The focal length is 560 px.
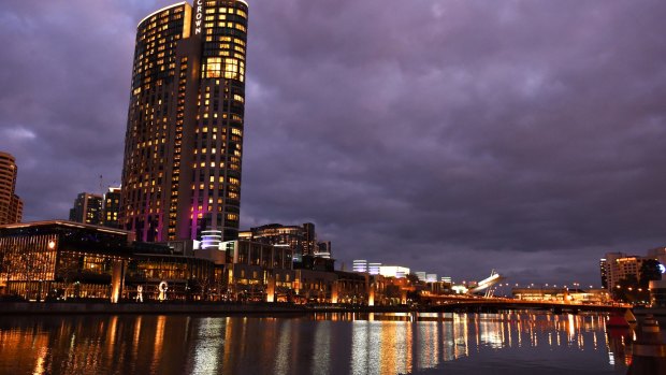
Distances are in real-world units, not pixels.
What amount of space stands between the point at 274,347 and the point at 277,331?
917 inches

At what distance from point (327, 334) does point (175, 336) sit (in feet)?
60.8

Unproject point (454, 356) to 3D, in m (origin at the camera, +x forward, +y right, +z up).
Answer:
(40.72, 8.91, -12.33)

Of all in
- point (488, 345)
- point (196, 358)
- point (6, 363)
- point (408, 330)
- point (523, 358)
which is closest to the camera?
point (6, 363)

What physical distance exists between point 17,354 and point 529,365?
31558 mm

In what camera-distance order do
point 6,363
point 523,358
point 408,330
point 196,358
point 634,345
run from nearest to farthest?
point 634,345, point 6,363, point 196,358, point 523,358, point 408,330

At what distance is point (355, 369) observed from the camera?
31562 millimetres

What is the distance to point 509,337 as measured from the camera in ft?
217

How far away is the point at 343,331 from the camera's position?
72250 mm

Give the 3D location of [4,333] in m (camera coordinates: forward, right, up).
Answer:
(49.28, -29.03, -12.93)

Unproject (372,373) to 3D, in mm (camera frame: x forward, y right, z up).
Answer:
(29672, 2089, -9899)

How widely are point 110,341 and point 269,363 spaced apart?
62.2ft

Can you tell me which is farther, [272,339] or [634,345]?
[272,339]

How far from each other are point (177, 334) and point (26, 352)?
21979 mm

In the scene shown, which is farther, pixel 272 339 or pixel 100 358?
pixel 272 339

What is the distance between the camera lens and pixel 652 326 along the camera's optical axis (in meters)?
11.6

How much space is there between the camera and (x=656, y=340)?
1116 cm

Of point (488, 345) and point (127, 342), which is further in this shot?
point (488, 345)

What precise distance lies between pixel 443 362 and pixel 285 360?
1015 centimetres

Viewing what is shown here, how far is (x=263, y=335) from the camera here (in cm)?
5791

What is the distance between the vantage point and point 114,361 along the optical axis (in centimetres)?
3128

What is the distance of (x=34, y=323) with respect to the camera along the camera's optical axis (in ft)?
214

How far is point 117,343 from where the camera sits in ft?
141
